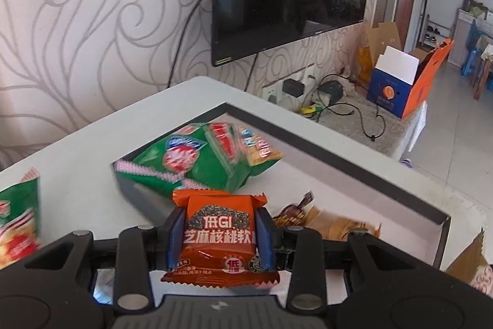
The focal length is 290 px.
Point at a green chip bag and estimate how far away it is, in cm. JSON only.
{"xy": [202, 155], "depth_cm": 23.6}
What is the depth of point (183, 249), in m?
0.132
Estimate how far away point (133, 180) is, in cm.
25.7
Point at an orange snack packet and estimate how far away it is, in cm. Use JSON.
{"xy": [218, 255], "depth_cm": 13.0}
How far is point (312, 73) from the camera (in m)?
1.142
